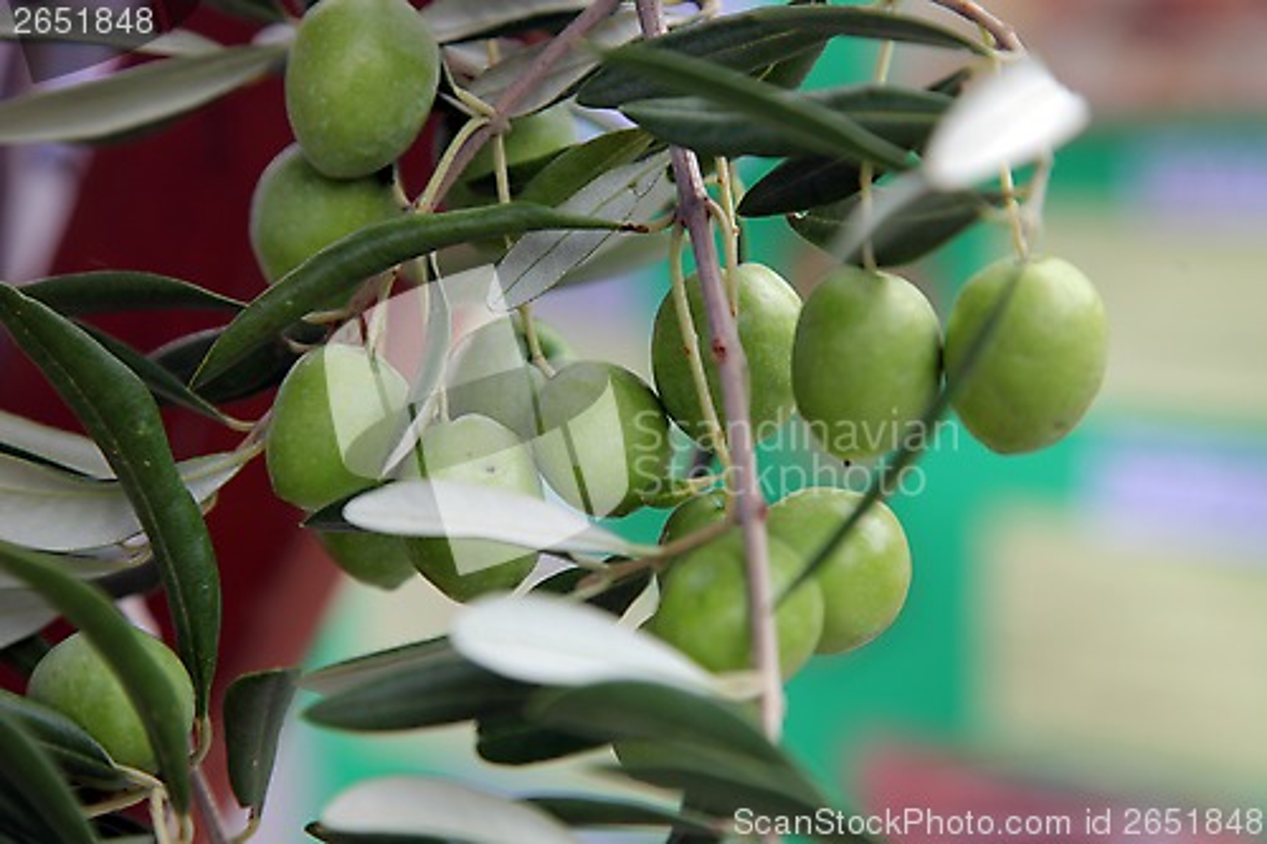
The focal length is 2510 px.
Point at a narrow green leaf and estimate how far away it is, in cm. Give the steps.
Location: (366, 264)
Opposite edges: (198, 371), (614, 224)
Size in the image = √((614 − 198)² + (371 − 224)²) = 441 px
True size ≈ 5.3 cm
Distance from the camera = focal length × true size / size in the image = 2510 × 5.3 / 441 = 30.2 cm
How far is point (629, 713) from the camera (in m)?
0.252
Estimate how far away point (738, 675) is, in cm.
26.3
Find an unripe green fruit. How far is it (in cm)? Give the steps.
Location: (1027, 353)
Opposite edges: (1009, 452), (1045, 259)
Size in the image = √((1045 − 1009)² + (452 − 259)²) = 196 px
True size ≈ 2.3 cm
Distance from the camera = focal length × true size / size in the image = 2510 × 2.3 / 196 = 29.5 cm
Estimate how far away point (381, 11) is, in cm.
34.1
